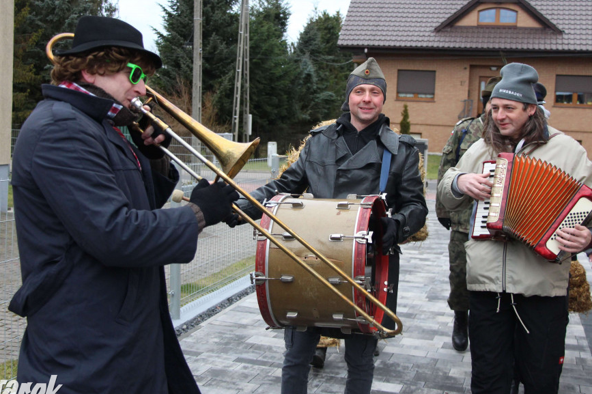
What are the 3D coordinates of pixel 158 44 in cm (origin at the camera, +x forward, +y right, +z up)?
(3389, -743, 824)

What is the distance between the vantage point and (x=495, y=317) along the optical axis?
320cm

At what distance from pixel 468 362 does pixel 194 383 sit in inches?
118

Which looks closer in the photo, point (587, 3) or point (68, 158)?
point (68, 158)

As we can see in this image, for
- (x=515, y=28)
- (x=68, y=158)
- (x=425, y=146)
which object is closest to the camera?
(x=68, y=158)

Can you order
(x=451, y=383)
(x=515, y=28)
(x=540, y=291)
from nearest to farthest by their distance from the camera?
1. (x=540, y=291)
2. (x=451, y=383)
3. (x=515, y=28)

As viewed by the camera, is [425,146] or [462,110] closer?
[425,146]

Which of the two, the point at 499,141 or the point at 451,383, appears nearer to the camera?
the point at 499,141

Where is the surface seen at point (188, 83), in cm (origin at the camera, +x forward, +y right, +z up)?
(3249, -560, 588)

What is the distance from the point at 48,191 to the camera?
1.97 m

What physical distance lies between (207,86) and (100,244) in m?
33.2

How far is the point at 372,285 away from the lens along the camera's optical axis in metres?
3.29

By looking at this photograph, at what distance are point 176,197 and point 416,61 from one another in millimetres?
27029

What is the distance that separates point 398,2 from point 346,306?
28.2 meters

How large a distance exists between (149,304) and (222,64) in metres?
32.3

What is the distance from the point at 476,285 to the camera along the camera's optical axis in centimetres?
322

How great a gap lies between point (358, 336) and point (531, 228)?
3.37 ft

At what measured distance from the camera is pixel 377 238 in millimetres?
3309

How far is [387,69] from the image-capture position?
28.6 meters

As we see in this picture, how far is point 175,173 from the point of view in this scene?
2750mm

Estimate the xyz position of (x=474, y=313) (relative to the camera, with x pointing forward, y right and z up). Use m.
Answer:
(3.29, 0.94, -0.61)

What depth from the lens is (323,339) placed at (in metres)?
4.75

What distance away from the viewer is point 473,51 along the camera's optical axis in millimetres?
27442
